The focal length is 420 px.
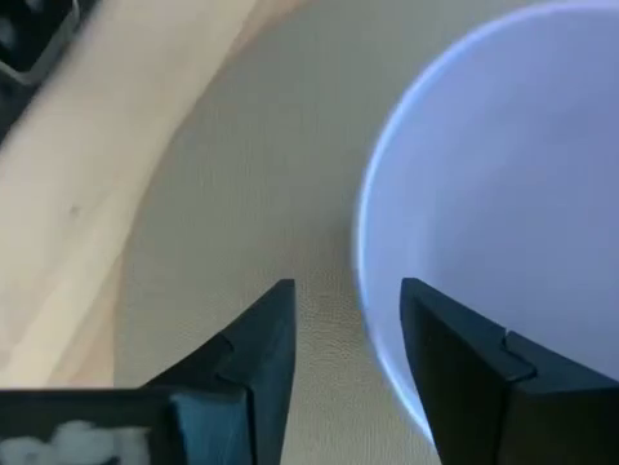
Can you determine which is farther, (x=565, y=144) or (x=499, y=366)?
(x=565, y=144)

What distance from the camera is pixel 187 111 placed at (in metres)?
0.189

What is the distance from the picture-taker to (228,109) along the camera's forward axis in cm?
19.0

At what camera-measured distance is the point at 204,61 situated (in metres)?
0.192

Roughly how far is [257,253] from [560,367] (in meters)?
0.135

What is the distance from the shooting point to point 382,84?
0.632ft

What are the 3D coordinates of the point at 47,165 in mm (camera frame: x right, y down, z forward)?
(-115, -29, 185)

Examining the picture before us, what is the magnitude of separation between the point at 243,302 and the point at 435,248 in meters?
0.084

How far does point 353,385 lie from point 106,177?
141mm

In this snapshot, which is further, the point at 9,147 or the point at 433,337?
the point at 9,147

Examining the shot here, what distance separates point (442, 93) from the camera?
0.131m

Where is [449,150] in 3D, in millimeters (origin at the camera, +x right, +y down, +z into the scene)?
(53, -31, 158)

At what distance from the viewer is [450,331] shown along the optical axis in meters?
0.079

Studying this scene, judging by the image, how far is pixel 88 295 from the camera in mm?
180

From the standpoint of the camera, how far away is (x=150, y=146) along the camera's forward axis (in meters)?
0.187

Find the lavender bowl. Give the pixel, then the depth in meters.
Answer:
(552, 194), 0.172 meters

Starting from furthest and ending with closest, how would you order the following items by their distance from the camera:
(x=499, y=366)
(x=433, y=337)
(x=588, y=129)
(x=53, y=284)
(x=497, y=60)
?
(x=53, y=284) → (x=588, y=129) → (x=497, y=60) → (x=433, y=337) → (x=499, y=366)

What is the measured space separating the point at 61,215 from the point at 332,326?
127 mm
